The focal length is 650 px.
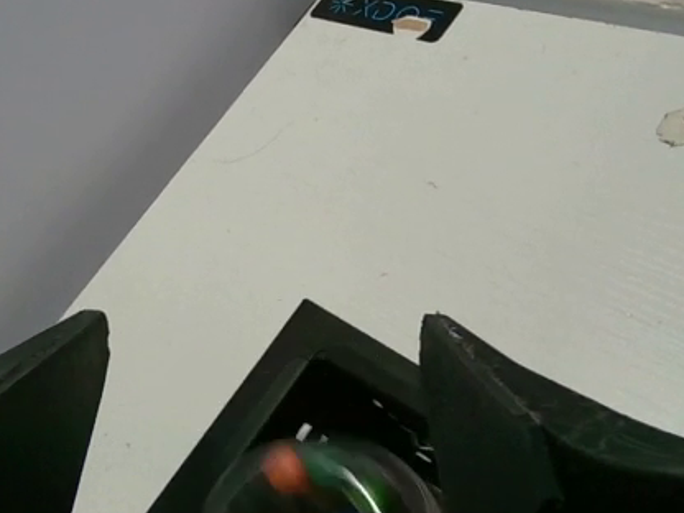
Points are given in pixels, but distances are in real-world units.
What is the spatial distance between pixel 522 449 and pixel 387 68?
0.36 m

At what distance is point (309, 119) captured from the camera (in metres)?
0.42

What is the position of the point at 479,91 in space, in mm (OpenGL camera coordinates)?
(78, 95, -378)

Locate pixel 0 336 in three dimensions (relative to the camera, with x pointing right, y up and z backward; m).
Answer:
(-0.234, -0.055, -0.423)

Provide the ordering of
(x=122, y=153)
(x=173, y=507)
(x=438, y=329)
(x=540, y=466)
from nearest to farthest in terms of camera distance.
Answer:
(x=540, y=466) → (x=438, y=329) → (x=173, y=507) → (x=122, y=153)

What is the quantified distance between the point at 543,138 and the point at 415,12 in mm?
144

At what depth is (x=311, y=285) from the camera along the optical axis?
35.2 centimetres

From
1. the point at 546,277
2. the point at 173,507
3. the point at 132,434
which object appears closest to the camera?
the point at 173,507

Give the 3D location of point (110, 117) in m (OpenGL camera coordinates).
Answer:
(-0.158, 0.095, -0.429)

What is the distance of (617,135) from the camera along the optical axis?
1.087 feet

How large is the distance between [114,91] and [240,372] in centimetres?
21.6

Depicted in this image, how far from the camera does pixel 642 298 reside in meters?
0.29

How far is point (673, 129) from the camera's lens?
32.3cm

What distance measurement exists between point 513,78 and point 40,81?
283 millimetres

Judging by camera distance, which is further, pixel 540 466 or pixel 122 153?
pixel 122 153

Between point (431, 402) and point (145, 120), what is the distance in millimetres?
371

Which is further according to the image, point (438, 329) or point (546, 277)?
point (546, 277)

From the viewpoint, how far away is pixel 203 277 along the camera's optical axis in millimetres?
383

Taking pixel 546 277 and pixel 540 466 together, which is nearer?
pixel 540 466

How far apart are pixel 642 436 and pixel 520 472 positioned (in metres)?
0.02

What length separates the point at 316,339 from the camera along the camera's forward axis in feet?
0.59

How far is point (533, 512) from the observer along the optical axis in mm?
84

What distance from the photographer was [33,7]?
0.36 metres
